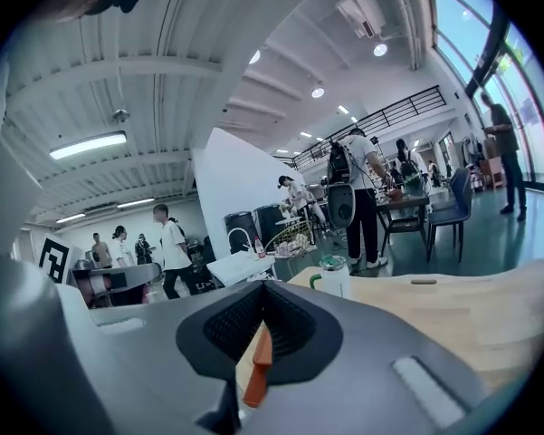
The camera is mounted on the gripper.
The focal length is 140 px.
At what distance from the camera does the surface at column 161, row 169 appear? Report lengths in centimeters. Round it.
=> 270 cm.
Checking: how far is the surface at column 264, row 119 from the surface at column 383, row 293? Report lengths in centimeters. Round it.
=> I get 794 cm.
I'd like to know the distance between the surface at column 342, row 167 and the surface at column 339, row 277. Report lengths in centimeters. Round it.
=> They're about 115 cm apart.
